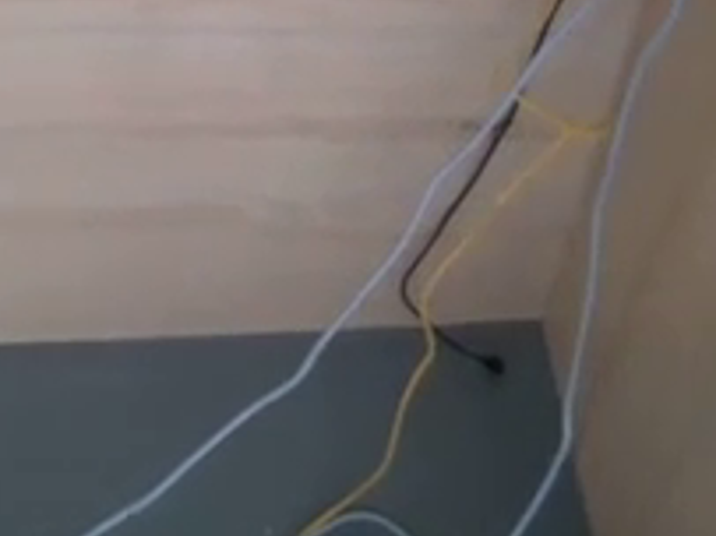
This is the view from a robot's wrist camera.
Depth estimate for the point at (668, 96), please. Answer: About 94.3 centimetres from the camera.
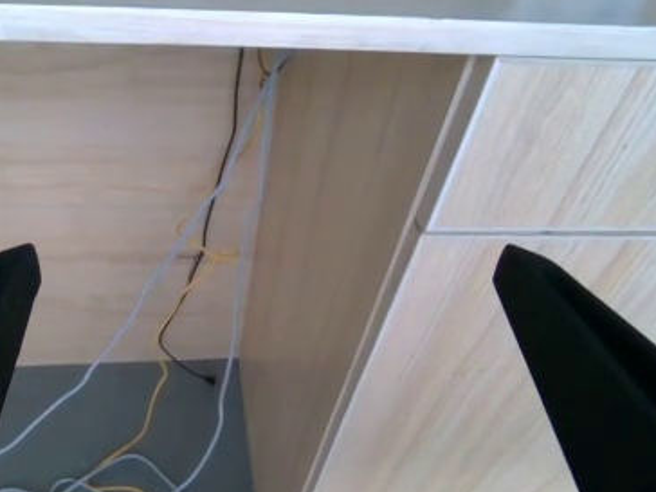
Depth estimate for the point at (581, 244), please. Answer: About 49.6 centimetres from the camera.
